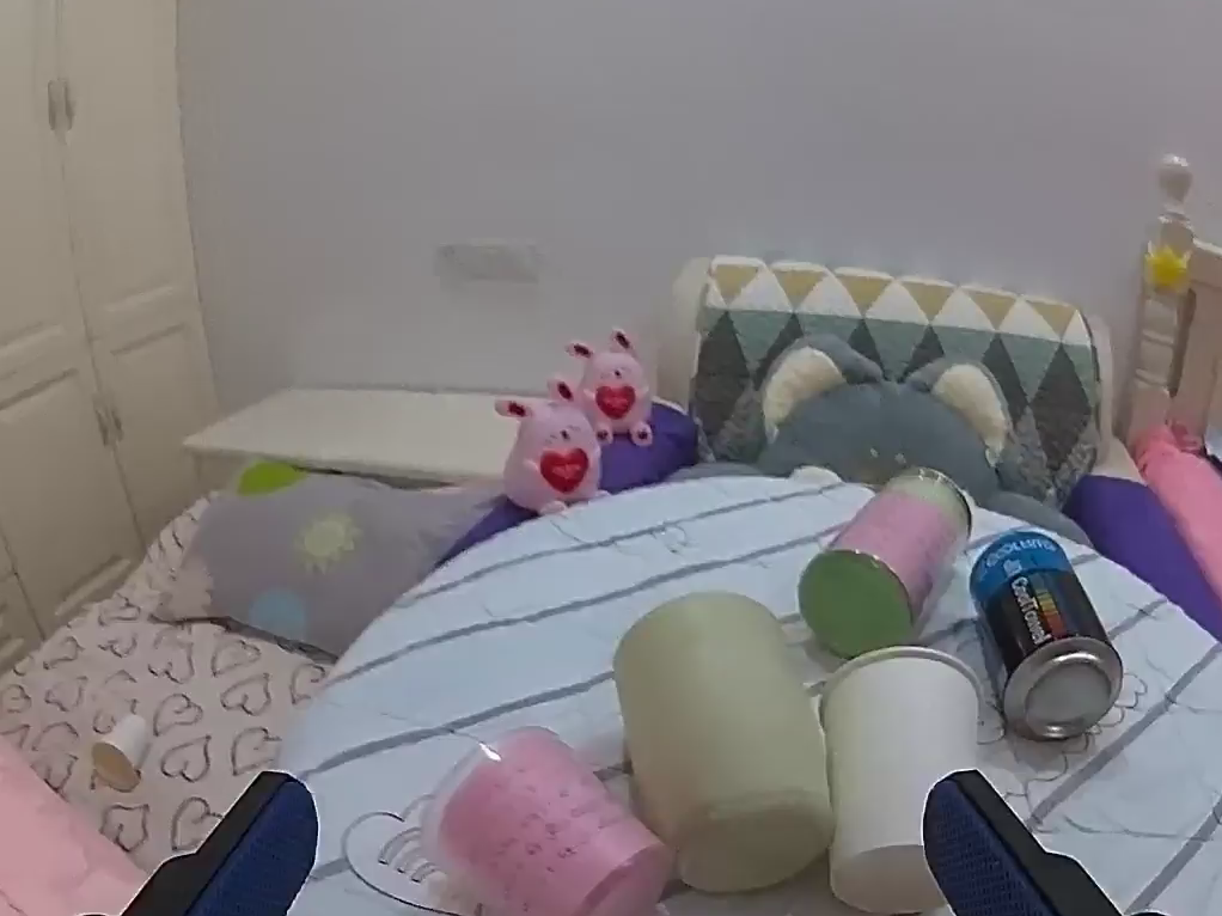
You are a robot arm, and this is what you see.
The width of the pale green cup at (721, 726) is 72 mm.
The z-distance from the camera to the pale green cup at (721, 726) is 256 mm.
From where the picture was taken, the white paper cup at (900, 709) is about 260 mm away.
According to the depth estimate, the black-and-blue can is 296 mm from the camera.
